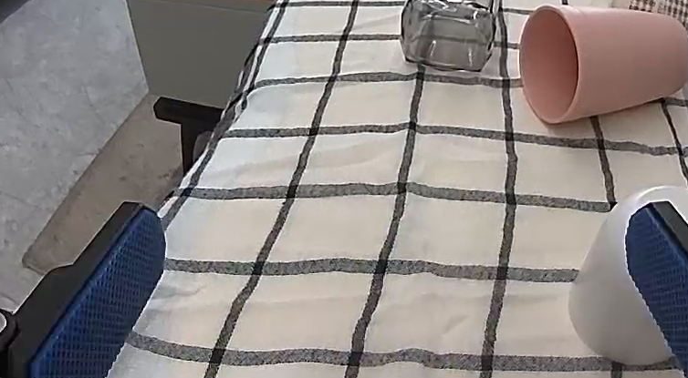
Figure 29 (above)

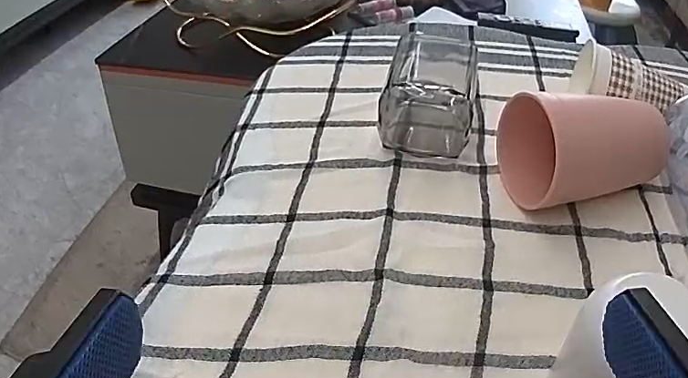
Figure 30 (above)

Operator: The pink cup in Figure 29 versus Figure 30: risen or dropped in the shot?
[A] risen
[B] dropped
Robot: [A]
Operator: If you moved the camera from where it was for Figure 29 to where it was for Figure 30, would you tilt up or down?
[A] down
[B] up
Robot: [B]
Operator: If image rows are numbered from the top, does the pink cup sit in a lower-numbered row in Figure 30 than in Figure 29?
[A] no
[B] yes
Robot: [A]
